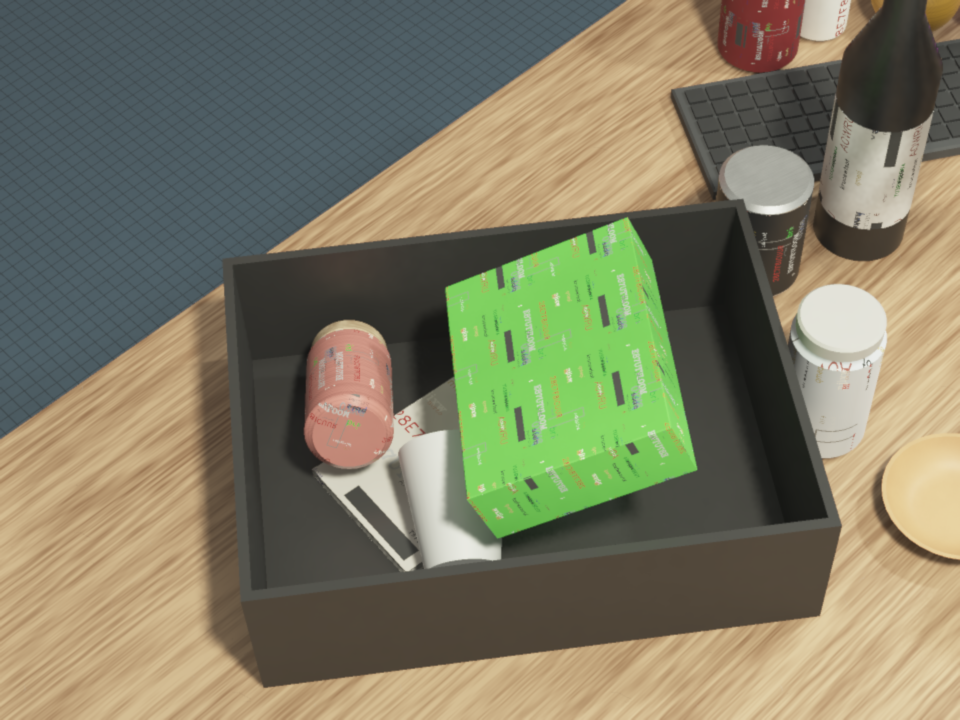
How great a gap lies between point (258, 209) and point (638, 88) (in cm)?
116.1

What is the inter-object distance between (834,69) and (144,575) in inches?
29.93

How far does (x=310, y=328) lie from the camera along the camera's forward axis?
1410 mm

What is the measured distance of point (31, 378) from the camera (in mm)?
2489

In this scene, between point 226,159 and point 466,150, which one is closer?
point 466,150

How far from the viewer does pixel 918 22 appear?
1.309 meters

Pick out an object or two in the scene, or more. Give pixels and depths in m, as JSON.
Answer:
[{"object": "jar", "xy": [838, 362], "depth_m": 1.269}, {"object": "box", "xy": [565, 381], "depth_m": 1.216}]

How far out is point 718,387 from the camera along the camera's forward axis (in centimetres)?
140.2

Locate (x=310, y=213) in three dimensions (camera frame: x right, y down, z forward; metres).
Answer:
(-0.254, -0.219, 2.667)

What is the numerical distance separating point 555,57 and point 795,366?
1.566 feet

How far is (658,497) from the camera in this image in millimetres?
1341

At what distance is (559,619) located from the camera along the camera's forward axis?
1.233 m

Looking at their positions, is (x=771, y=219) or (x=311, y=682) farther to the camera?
(x=771, y=219)

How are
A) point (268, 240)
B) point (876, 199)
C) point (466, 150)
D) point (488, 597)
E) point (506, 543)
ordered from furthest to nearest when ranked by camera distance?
point (268, 240) > point (466, 150) > point (876, 199) > point (506, 543) > point (488, 597)

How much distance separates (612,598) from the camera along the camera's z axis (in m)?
1.219

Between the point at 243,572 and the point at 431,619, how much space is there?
133 millimetres

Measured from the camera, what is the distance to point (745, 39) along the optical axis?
1.591 metres

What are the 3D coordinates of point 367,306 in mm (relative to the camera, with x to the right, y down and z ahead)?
(-88, -42, 1398)
